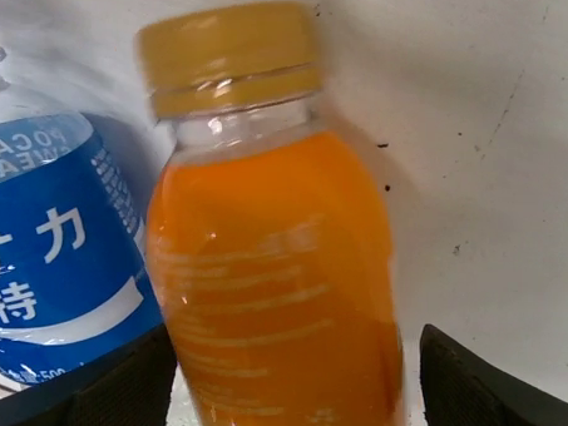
If a spotlight sweeping sideways lit the orange juice bottle at (271, 247) first and then the blue-labelled bottle at (31, 227), which way was it moving, left or right?
=> Left.
Which side should I shove the blue-labelled bottle at (31, 227) from, right or left, so it slides out of the frame across the more distant side edge?
=> Left.
